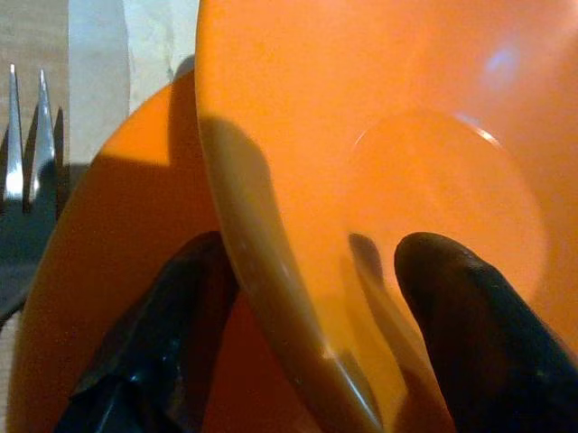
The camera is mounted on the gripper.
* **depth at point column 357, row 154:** 12.9 cm.
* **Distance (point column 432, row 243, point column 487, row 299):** 2.6 cm.
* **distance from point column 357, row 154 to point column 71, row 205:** 8.9 cm.
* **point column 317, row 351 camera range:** 6.4 cm.
